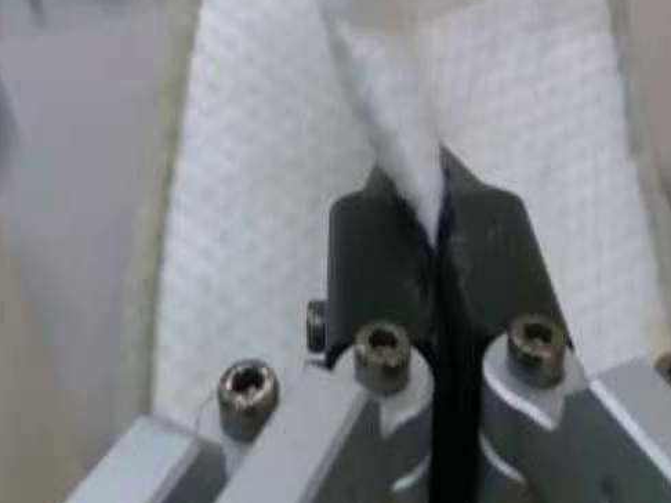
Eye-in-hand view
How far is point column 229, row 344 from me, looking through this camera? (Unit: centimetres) about 15.0 centimetres
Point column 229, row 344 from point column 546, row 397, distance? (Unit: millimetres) about 81 millimetres
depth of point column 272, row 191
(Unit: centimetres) about 15.3 centimetres
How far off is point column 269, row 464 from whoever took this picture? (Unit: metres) about 0.072 metres
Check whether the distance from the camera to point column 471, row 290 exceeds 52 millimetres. yes
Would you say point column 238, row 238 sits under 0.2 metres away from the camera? yes
